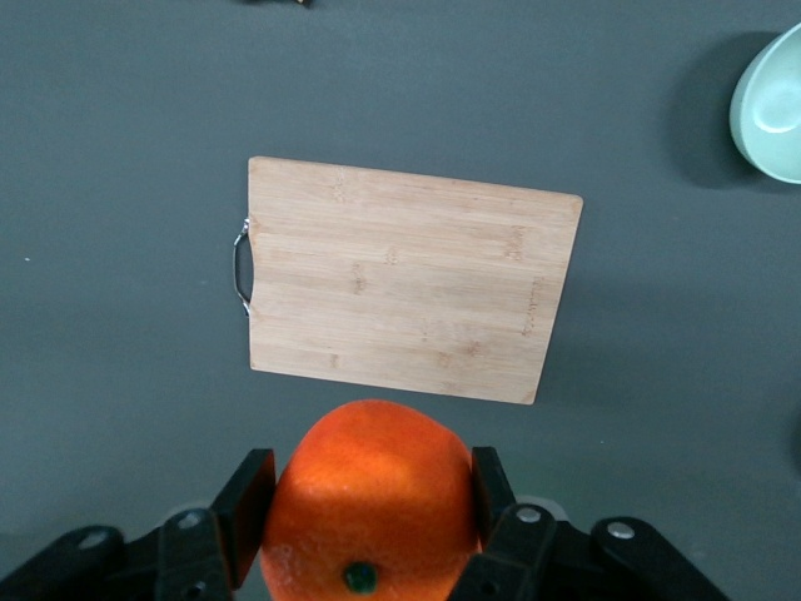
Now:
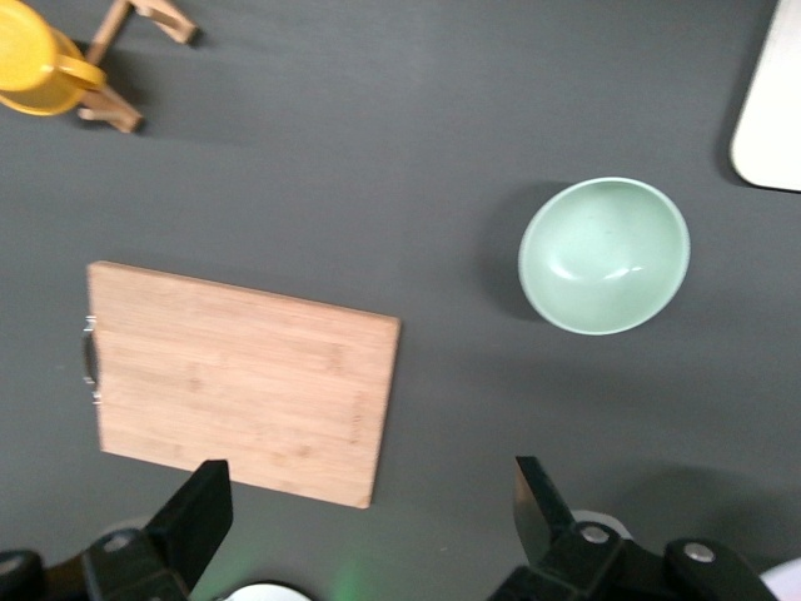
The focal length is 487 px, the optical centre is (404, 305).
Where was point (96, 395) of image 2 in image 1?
[249, 306]
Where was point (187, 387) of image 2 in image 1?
[350, 289]
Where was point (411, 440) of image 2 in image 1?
[581, 328]
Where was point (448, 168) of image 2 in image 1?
[647, 23]
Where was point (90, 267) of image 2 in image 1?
[251, 161]
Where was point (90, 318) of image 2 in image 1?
[246, 221]
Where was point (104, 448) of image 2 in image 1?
[253, 366]
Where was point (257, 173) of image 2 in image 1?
[438, 43]
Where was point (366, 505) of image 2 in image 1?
[531, 401]
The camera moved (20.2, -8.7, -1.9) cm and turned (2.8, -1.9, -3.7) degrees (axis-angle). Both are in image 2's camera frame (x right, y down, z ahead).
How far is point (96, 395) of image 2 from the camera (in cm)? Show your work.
Match in image 1: (249, 306)
Lens distortion: small
Without the rotation = (249, 306) rotated by (-2.8, 1.9, 3.7) degrees = (266, 320)
Shift in x = 266 − 96 = 170 px
Pixels from centre = 266 − 404 = -138 px
Depth = (focal length × move right − pixels from centre × move ahead) / shift = (487 × 20.2 − (-138) × (-1.9)) / 170 = (9837.4 − 262.2) / 170 = 9575.2 / 170 = 56.3 cm
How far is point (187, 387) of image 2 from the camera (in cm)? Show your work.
Match in image 1: (350, 289)
Lens distortion: small
Without the rotation = (350, 289) rotated by (-2.8, 1.9, 3.7) degrees = (367, 310)
Shift in x = 367 − 187 = 180 px
Pixels from centre = 367 − 404 = -37 px
Depth = (focal length × move right − pixels from centre × move ahead) / shift = (487 × 20.2 − (-37) × (-1.9)) / 180 = (9837.4 − 70.3) / 180 = 9767.1 / 180 = 54.3 cm
